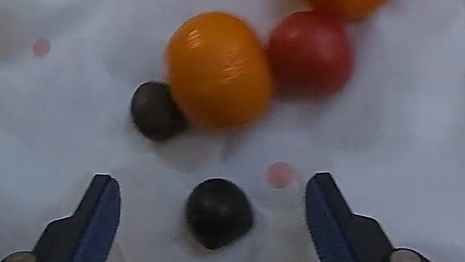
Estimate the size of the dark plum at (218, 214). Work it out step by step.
True span ≈ 2.4 cm
Opposite edges: (198, 184), (236, 241)
Apparent span = √((236 − 198)² + (241 − 184)²) = 69 px
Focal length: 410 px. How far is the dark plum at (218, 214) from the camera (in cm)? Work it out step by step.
Distance = focal length × true span ÷ apparent span = 410 × 2.4 ÷ 69 = 14.3 cm
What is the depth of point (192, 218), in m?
0.136
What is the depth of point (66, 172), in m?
0.161
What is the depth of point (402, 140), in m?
0.130
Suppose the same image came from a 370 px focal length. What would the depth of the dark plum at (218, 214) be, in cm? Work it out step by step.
Distance = focal length × true span ÷ apparent span = 370 × 2.4 ÷ 69 = 12.9 cm
